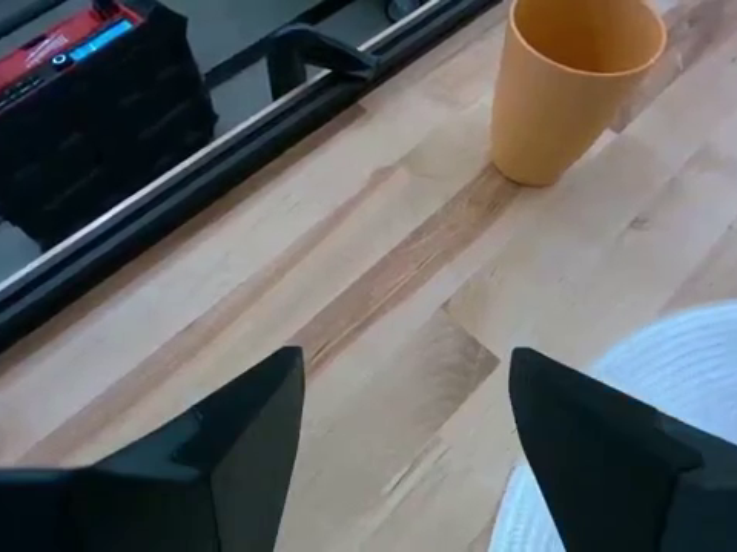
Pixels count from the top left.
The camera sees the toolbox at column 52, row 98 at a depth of 36.7 inches.
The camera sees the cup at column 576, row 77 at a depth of 10.3 inches.
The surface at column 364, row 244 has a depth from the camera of 12.2 inches.
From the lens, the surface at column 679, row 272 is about 12.0 inches away.
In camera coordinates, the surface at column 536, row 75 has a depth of 10.6 inches.
